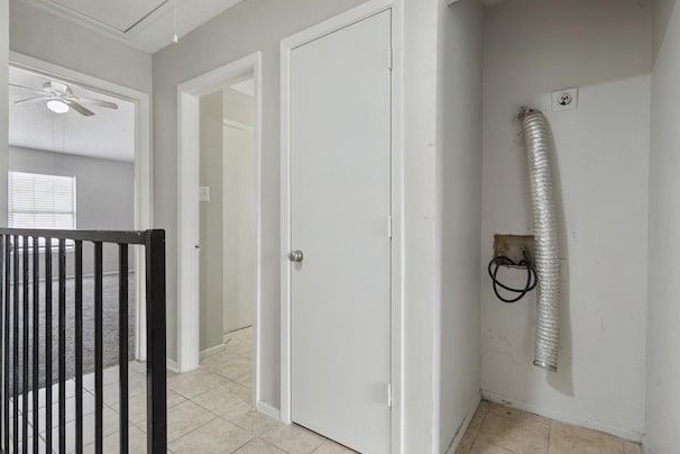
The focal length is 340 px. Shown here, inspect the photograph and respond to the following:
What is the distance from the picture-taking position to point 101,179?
22.9 feet

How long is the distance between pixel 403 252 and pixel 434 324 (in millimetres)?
324

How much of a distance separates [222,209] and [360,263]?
190 cm

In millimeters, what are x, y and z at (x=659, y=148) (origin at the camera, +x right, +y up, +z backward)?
(1405, 343, -1459)

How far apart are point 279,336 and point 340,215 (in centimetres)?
81

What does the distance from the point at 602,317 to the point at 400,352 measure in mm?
1151

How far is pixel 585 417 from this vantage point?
70.5 inches

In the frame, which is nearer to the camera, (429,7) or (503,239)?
(429,7)

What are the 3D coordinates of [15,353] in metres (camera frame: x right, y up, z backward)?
(-1.29, -0.50, -1.36)

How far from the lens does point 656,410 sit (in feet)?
4.67

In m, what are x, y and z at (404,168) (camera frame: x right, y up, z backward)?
(0.28, 0.26, -1.46)

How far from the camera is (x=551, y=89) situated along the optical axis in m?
1.87

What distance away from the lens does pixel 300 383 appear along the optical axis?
181cm

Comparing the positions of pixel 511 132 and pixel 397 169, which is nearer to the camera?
pixel 397 169

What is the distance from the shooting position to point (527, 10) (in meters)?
1.95

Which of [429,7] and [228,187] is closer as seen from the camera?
[429,7]

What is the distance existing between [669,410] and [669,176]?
0.89m

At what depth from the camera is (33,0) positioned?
6.96 ft

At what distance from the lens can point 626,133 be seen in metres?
1.68

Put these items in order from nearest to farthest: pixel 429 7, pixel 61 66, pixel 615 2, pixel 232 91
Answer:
pixel 429 7 → pixel 615 2 → pixel 61 66 → pixel 232 91

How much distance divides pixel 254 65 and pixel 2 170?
52.0 inches

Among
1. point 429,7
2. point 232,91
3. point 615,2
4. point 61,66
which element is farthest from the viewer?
point 232,91

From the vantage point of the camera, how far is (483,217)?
6.86 feet
